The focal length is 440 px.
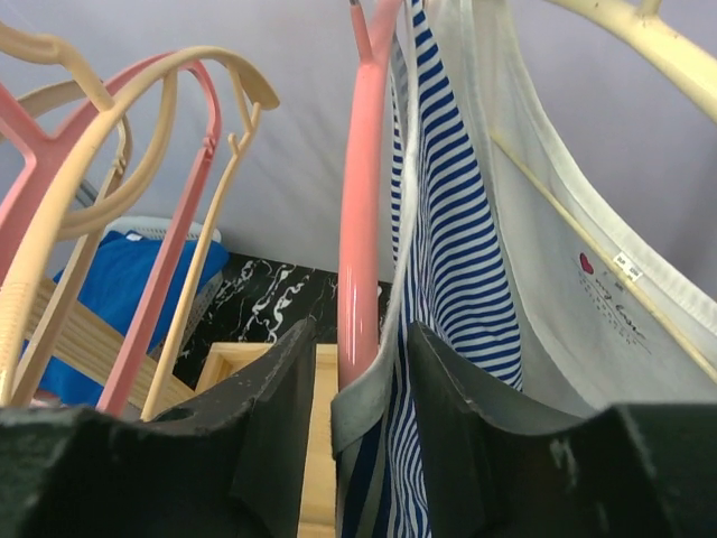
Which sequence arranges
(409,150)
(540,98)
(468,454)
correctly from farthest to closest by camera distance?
1. (540,98)
2. (409,150)
3. (468,454)

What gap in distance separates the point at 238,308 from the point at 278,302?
73 mm

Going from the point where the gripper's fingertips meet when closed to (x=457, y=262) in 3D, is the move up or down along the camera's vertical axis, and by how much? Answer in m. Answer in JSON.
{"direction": "up", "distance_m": 0.025}

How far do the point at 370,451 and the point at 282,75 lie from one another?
43.1 cm

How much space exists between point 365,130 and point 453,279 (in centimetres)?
10.8

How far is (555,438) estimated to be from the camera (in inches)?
1.61

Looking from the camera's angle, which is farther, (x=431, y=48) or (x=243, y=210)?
(x=243, y=210)

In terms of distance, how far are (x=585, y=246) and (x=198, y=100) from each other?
477 millimetres

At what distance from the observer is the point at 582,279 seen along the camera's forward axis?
25.9 centimetres

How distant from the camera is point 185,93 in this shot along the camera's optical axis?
0.53 m

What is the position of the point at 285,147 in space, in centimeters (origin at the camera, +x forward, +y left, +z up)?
(54.8, 9.7, 15.8)

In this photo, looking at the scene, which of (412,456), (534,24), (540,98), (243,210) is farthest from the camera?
(243,210)

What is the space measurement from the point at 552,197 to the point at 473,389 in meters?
0.20

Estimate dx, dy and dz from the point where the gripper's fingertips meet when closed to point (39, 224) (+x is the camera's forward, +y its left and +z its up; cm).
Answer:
(0.8, 11.5, 3.7)

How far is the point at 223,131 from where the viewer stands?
56.2cm

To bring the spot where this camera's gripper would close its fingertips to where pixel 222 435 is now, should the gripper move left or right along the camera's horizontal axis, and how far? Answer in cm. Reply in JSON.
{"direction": "left", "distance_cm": 1.7}

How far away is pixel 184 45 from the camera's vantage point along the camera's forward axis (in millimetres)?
470

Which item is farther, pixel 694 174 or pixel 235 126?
pixel 235 126

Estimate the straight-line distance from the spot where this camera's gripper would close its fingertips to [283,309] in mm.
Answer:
596

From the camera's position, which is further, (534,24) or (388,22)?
(534,24)

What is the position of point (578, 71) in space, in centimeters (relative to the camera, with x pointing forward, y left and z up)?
(35.1, -17.4, 16.4)

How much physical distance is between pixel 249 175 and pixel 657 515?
63.8 cm

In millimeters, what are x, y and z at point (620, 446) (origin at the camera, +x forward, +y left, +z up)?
(32, -19, -13)

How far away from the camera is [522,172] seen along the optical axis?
0.27 meters

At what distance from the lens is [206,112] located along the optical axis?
1.787 ft

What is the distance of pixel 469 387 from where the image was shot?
0.289ft

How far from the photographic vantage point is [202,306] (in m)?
0.75
